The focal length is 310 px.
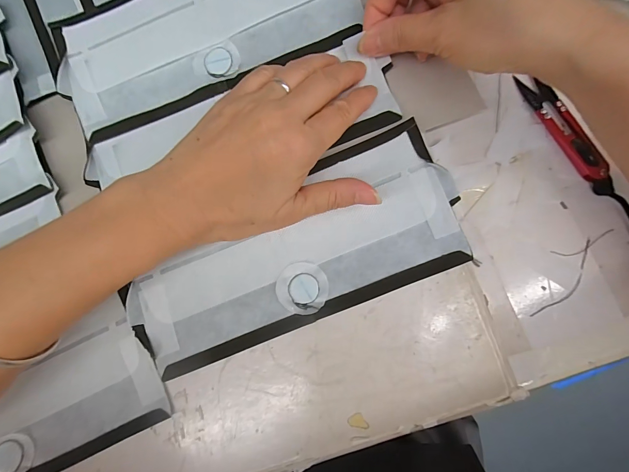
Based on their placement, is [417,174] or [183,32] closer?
[417,174]

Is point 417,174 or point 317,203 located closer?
point 317,203

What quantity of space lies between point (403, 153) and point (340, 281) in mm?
103

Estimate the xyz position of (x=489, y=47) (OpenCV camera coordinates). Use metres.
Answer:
(0.100, -0.107, 0.183)

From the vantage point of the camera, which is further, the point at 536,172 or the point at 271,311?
the point at 536,172

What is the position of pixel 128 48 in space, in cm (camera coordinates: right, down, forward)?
(-14.6, -14.6, 25.3)

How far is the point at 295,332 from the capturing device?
0.725ft

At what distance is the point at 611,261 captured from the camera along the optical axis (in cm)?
23.2

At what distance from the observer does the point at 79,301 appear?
16.5cm

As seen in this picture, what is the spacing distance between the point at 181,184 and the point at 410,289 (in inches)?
6.35

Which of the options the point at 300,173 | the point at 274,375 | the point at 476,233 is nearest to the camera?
the point at 300,173

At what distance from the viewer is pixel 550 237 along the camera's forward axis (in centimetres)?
24.2

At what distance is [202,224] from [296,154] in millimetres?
69

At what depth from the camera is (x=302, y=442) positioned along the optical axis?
8.19 inches

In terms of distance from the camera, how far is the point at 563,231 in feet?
0.794

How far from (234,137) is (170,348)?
0.154m

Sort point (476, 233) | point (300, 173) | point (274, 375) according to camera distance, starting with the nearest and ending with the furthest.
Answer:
point (300, 173) → point (274, 375) → point (476, 233)

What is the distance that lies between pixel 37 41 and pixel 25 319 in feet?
0.782

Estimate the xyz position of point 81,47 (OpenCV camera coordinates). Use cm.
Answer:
(-18.4, -14.8, 25.5)

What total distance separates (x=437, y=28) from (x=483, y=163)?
0.351 ft

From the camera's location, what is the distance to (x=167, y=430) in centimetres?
21.4

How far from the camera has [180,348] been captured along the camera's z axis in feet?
0.734

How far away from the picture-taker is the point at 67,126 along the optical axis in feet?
0.821
